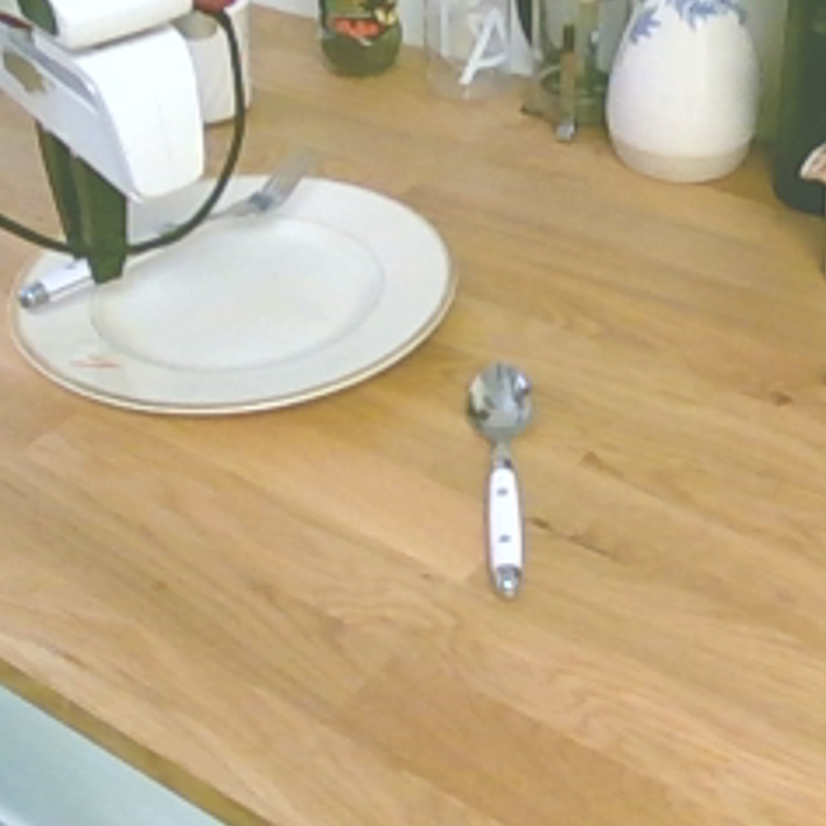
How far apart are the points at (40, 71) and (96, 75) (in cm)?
8.3
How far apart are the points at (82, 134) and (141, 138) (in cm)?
5.5
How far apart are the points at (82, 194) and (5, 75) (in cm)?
7.0
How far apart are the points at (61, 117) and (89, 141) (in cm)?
2.7
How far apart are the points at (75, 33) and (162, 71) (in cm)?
4.3
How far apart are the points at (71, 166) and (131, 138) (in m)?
0.107
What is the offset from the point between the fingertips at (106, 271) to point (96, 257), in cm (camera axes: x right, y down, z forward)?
0.1, -0.5, -2.5
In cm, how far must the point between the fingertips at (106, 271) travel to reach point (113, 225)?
4.0
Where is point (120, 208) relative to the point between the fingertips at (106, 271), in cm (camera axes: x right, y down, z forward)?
1.8, -2.9, -3.7
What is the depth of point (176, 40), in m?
0.621
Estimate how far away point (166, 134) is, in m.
0.629
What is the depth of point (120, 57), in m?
0.607
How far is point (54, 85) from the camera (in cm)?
66.2
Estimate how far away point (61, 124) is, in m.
0.675
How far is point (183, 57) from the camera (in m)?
0.622
